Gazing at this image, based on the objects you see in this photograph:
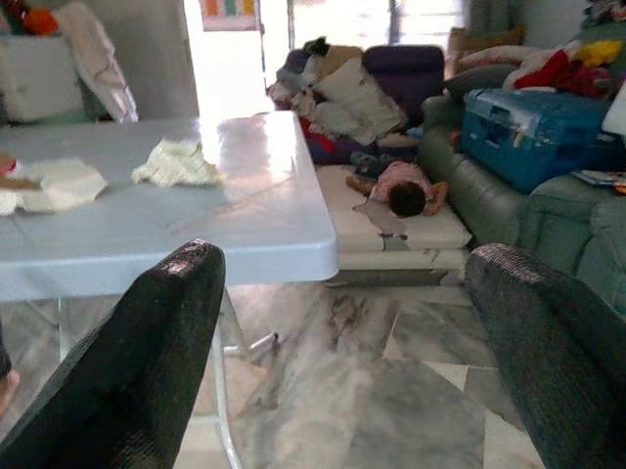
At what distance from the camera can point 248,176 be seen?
575 millimetres

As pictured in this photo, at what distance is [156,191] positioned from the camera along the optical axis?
52.3cm

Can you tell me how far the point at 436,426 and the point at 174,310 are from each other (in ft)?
3.554

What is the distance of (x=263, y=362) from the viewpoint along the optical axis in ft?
3.919

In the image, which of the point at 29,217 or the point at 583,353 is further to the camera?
the point at 29,217

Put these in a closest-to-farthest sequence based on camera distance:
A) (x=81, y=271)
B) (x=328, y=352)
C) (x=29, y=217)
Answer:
(x=81, y=271) → (x=29, y=217) → (x=328, y=352)

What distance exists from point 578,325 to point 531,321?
0.010 meters

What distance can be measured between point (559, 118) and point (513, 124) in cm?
17.3

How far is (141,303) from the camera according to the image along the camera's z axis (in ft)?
0.222

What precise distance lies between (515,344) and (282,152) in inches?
25.20

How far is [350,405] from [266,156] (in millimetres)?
721

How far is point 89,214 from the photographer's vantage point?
456mm

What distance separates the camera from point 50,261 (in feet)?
1.160

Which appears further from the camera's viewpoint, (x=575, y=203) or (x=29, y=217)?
(x=575, y=203)

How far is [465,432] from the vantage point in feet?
3.173

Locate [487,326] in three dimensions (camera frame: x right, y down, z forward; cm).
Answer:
(4.1, 2.3, 9.4)

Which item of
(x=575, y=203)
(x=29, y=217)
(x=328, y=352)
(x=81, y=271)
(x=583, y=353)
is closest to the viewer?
(x=583, y=353)

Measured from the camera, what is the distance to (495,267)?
0.284ft

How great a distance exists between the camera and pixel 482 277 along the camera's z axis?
9.3 cm

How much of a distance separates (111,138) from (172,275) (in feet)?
2.893

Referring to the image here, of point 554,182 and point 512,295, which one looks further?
point 554,182

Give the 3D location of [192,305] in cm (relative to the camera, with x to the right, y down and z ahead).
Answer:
(-2.3, 1.4, 7.5)

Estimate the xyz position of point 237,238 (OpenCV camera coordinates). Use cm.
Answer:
(-7.5, 0.8, 39.2)
